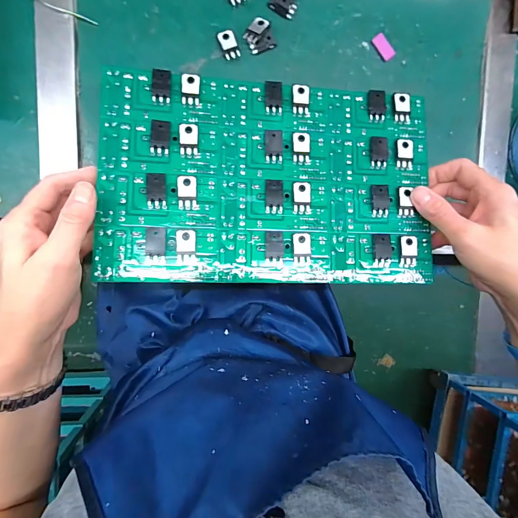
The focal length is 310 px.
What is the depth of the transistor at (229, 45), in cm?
28.6
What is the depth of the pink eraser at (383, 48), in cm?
30.5
